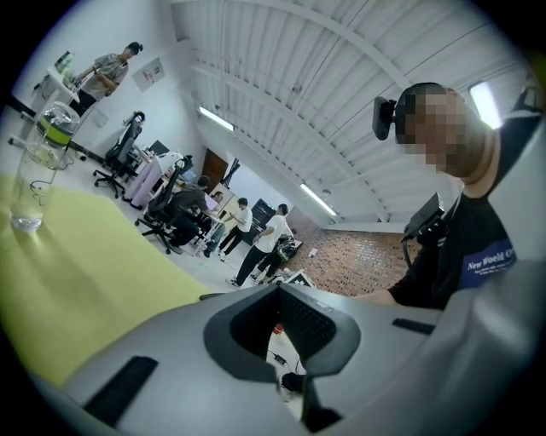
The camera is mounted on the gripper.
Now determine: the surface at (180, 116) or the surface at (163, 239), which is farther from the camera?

the surface at (180, 116)

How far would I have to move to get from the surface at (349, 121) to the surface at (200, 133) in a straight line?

4.85 metres

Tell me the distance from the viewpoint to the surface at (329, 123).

1.67 metres

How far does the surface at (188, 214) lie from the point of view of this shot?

1.60 metres

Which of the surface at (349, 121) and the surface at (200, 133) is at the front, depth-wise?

the surface at (349, 121)

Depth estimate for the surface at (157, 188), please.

1.65 metres

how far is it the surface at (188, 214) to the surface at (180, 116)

3.35 metres

